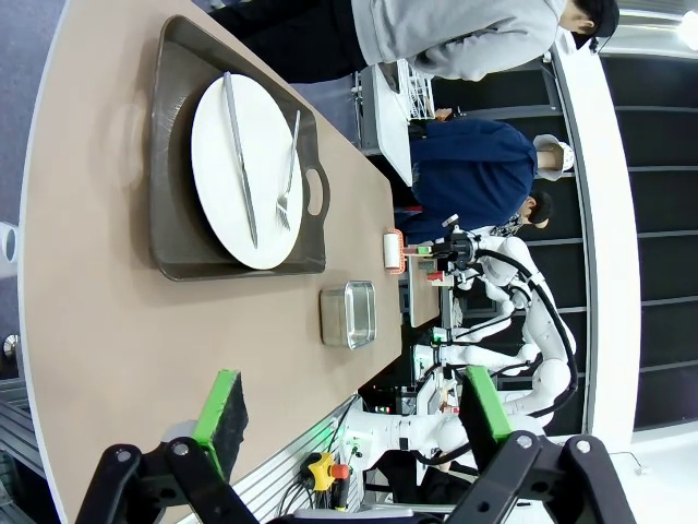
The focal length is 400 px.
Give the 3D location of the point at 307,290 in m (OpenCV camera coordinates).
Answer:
(-0.068, 0.038, 0.665)

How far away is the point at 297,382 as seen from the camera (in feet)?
2.00

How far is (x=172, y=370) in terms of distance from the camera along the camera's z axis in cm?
36.2

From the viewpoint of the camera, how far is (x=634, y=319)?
10.903ft

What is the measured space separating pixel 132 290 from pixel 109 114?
0.16m

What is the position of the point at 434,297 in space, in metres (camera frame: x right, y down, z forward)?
(0.667, 0.225, 2.987)

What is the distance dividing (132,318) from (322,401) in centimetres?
44.2

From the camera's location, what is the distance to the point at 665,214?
320.9 cm

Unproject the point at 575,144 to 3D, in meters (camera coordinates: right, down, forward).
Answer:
(2.441, -1.322, 3.627)

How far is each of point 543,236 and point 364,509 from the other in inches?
136.36

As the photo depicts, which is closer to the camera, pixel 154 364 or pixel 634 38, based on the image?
pixel 154 364

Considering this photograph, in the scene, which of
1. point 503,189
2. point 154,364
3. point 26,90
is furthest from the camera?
point 503,189

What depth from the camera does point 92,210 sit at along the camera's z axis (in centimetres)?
28.2

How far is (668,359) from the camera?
10.427 feet

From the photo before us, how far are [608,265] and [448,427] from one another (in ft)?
11.16

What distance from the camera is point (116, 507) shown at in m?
0.07

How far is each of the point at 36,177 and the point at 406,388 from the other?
84.08 inches

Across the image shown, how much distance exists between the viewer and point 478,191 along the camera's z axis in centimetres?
191.2

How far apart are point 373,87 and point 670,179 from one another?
385.5cm

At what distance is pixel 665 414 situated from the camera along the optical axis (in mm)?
3139

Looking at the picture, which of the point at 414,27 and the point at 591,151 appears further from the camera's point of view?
the point at 591,151

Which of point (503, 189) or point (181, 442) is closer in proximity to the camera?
point (181, 442)

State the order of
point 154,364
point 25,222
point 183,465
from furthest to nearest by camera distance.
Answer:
1. point 154,364
2. point 25,222
3. point 183,465
